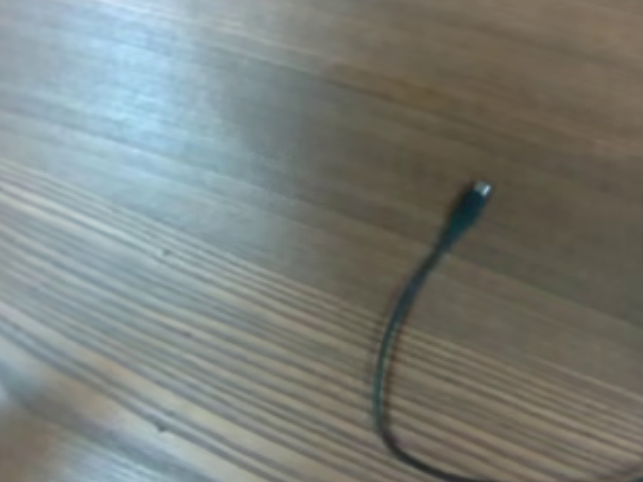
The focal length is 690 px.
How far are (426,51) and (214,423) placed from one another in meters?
0.262

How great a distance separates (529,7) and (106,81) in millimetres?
277

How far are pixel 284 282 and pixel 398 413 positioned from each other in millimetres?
103

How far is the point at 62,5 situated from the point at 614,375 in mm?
430

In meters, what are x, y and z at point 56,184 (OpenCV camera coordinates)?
(-0.180, -0.038, 0.461)

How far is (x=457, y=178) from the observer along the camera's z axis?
1.336 ft

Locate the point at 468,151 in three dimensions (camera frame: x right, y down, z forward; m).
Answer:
(0.087, -0.053, 0.408)

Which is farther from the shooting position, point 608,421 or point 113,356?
point 113,356

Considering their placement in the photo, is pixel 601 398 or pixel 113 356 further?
pixel 113 356

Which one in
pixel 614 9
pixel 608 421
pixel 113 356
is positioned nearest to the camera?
pixel 608 421

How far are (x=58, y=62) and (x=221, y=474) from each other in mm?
299

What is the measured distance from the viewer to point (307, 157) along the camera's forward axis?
427mm

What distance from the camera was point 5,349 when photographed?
0.455 metres

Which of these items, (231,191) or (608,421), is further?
(231,191)

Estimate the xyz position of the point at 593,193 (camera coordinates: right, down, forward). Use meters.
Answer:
(0.154, -0.027, 0.390)

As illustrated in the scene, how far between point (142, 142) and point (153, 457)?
0.665 feet

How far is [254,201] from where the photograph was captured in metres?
0.431

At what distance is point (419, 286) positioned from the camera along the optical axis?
0.404m

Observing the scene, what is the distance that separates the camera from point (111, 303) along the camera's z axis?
443 mm

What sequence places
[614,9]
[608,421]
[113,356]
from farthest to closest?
[113,356]
[614,9]
[608,421]

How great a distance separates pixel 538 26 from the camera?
40.8cm

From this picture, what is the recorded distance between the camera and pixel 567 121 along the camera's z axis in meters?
0.398

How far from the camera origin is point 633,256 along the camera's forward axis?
1.252 ft
